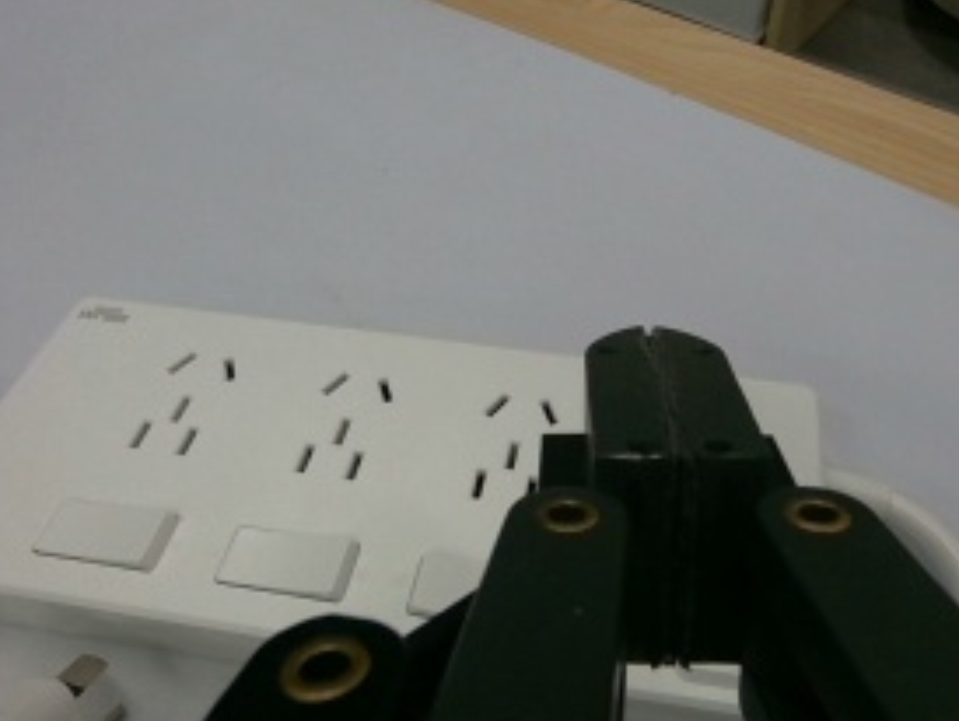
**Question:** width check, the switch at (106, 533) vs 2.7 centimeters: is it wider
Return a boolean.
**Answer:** false

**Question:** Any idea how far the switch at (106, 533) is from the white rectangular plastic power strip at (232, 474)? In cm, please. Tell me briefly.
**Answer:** Estimated: 2.9 centimeters.

